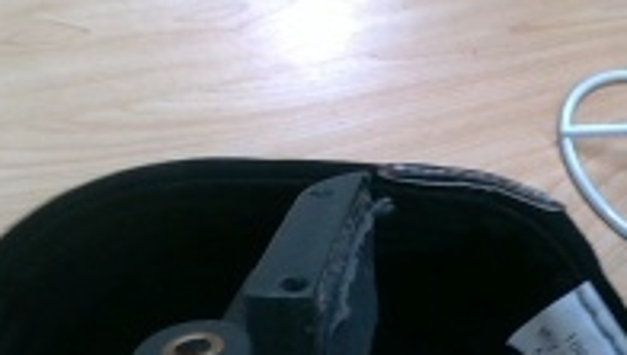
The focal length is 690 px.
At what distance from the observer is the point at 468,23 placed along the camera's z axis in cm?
36.7

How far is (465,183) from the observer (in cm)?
13.3

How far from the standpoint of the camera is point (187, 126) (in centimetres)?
28.9

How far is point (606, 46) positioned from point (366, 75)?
153 millimetres

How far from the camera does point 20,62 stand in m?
0.298

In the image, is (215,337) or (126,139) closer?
(215,337)

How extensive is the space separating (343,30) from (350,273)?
273 mm

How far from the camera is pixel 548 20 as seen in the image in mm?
384

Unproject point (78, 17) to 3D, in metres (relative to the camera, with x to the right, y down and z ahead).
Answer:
(-0.098, -0.069, 0.320)

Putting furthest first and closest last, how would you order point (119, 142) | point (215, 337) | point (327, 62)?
point (327, 62), point (119, 142), point (215, 337)

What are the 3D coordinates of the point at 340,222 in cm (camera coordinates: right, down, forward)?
(0.4, 0.6, 8.7)

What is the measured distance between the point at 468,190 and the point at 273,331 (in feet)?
0.241

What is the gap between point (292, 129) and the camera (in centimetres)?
29.5

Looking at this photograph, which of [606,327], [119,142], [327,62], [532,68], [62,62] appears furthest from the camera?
[532,68]

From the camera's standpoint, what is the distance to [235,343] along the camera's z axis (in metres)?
0.069

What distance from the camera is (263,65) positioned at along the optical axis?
31.9 centimetres

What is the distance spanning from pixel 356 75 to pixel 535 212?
19.8 cm

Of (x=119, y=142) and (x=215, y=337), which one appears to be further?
(x=119, y=142)

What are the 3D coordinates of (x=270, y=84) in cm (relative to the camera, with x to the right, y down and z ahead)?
(-1.7, -4.1, 31.2)

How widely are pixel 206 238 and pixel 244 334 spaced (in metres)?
0.095

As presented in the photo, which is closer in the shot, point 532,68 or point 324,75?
point 324,75

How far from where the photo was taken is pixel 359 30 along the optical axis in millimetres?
348

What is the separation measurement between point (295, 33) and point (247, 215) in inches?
7.71
